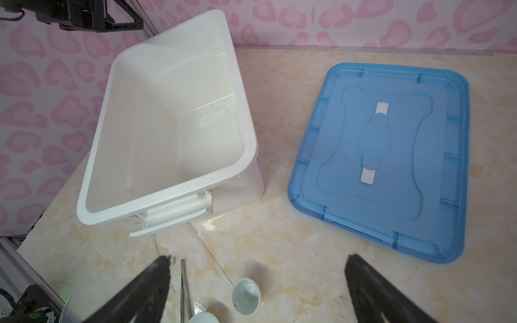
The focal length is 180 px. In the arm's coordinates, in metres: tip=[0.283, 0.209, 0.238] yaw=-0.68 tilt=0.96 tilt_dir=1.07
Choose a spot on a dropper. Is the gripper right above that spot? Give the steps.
Dropper: pixel (213, 260)
Where the gripper would land: (292, 262)
Gap right in the image ≈ -0.140 m
Gap up in the image ≈ 0.005 m
Image right, in the arm's axes = (cos(yaw), sin(yaw)) = (cos(-0.68), sin(-0.68)) = (0.778, -0.629)
Image up, in the arm's axes = (-sin(yaw), cos(yaw)) = (0.629, 0.778)
Move = gap right * image right + gap up * image up = -0.140 * (0.778, -0.629) + 0.005 * (0.629, 0.778) = (-0.106, 0.092) m
Target = tip + move = (0.283, 0.209) + (-0.106, 0.092) = (0.177, 0.301) m
Length of the move = sqrt((-0.106)^2 + 0.092^2) = 0.140 m
Lined up (within 0.02 m)? 0.140 >= 0.02, so no
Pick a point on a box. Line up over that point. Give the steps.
Box: pixel (173, 192)
Where the gripper would land: (292, 262)
Gap right in the image ≈ -0.118 m
Gap up in the image ≈ 0.069 m
Image right, in the arm's axes = (cos(yaw), sin(yaw)) = (cos(-0.68), sin(-0.68)) = (0.778, -0.629)
Image up, in the arm's axes = (-sin(yaw), cos(yaw)) = (0.629, 0.778)
Move = gap right * image right + gap up * image up = -0.118 * (0.778, -0.629) + 0.069 * (0.629, 0.778) = (-0.048, 0.128) m
Target = tip + move = (0.283, 0.209) + (-0.048, 0.128) = (0.235, 0.337) m
Length of the move = sqrt((-0.048)^2 + 0.128^2) = 0.137 m
Already lined up (within 0.02 m)? 0.137 >= 0.02, so no
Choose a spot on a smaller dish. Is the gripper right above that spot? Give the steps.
Smaller dish: pixel (245, 296)
Where the gripper would land: (292, 262)
Gap right in the image ≈ -0.076 m
Gap up in the image ≈ -0.043 m
Image right, in the arm's axes = (cos(yaw), sin(yaw)) = (cos(-0.68), sin(-0.68)) = (0.778, -0.629)
Image up, in the arm's axes = (-sin(yaw), cos(yaw)) = (0.629, 0.778)
Move = gap right * image right + gap up * image up = -0.076 * (0.778, -0.629) + (-0.043) * (0.629, 0.778) = (-0.086, 0.014) m
Target = tip + move = (0.283, 0.209) + (-0.086, 0.014) = (0.197, 0.223) m
Length of the move = sqrt((-0.086)^2 + 0.014^2) = 0.087 m
Lined up (within 0.02 m)? 0.087 >= 0.02, so no
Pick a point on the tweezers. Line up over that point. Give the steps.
Tweezers: pixel (183, 285)
Where the gripper would land: (292, 262)
Gap right in the image ≈ -0.193 m
Gap up in the image ≈ -0.033 m
Image right, in the arm's axes = (cos(yaw), sin(yaw)) = (cos(-0.68), sin(-0.68)) = (0.778, -0.629)
Image up, in the arm's axes = (-sin(yaw), cos(yaw)) = (0.629, 0.778)
Move = gap right * image right + gap up * image up = -0.193 * (0.778, -0.629) + (-0.033) * (0.629, 0.778) = (-0.171, 0.096) m
Target = tip + move = (0.283, 0.209) + (-0.171, 0.096) = (0.112, 0.305) m
Length of the move = sqrt((-0.171)^2 + 0.096^2) = 0.196 m
Already lined up (within 0.02 m)? 0.196 >= 0.02, so no
